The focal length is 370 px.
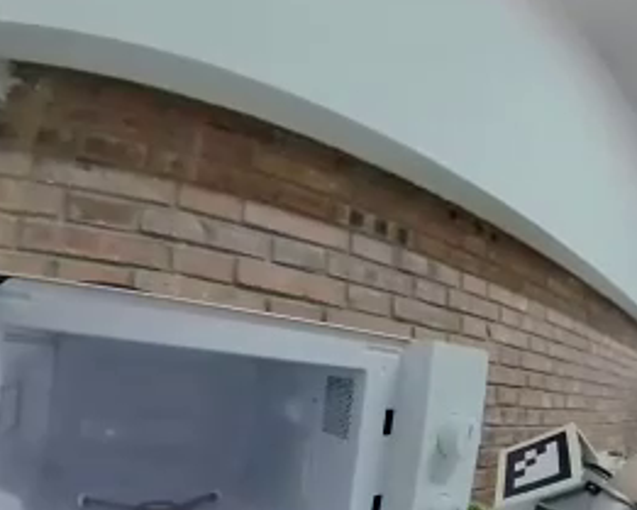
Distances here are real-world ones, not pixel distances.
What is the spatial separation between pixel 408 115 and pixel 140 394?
71.7 cm

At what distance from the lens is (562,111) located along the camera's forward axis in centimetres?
129.7

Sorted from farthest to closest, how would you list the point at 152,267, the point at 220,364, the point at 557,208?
1. the point at 557,208
2. the point at 152,267
3. the point at 220,364

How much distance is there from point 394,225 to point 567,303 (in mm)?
935

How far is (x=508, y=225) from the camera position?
3.306 ft

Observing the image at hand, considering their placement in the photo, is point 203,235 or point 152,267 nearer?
point 152,267

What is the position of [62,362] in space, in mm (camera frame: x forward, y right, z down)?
(394, -331, 124)

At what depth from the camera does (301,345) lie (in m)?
0.277

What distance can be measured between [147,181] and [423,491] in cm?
61.7

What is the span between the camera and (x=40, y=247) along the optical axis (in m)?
0.496

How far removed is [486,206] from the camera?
3.041 ft

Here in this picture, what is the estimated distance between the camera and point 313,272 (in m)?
0.744

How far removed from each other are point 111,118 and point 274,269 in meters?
0.407

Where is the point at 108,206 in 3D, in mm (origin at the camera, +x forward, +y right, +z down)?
(570, -343, -95)

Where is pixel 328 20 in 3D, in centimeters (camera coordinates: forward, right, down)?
(71.8, 2.7, -46.8)

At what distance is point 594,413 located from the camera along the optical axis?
1.369m

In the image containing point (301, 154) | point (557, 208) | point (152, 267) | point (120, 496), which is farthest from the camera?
point (557, 208)

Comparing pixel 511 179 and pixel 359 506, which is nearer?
pixel 359 506

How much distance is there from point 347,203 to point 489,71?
2.025ft

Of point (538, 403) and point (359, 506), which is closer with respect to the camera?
point (359, 506)

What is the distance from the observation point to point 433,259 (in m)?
0.937

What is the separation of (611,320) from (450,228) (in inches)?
51.36

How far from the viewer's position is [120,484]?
35.3 cm
